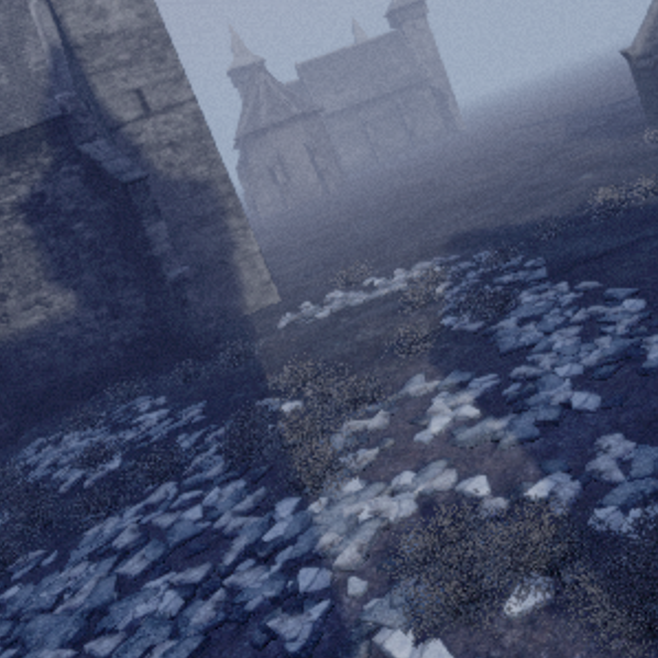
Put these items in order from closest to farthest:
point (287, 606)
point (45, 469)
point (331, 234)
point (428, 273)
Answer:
point (287, 606) → point (45, 469) → point (428, 273) → point (331, 234)

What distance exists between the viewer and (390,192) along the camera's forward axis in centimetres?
4110

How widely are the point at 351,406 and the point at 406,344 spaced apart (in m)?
1.65

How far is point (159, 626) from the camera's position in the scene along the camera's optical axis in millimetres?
7840

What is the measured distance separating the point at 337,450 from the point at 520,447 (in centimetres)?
239

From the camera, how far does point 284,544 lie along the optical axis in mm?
8254

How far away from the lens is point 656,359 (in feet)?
27.1

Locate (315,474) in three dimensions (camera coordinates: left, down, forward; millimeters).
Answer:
(93, 1724, 9071)

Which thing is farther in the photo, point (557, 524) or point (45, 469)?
point (45, 469)

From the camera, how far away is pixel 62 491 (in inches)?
527

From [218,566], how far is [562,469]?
3.94 meters

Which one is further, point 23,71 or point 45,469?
point 23,71

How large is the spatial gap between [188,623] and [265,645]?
1.09 m

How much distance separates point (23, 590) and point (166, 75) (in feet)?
48.7

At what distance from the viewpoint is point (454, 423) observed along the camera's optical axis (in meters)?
9.31

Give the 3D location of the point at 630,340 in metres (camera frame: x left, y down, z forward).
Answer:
(-4.08, 0.15, 9.11)

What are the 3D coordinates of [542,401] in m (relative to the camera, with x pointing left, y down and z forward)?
(-2.66, 0.88, 8.58)

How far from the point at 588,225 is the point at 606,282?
437 centimetres

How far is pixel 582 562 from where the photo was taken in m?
5.79

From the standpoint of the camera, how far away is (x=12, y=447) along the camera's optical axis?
18235mm

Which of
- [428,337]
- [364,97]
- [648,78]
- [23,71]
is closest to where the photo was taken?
[428,337]

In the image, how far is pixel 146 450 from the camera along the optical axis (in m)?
13.8

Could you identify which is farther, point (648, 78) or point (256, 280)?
point (648, 78)
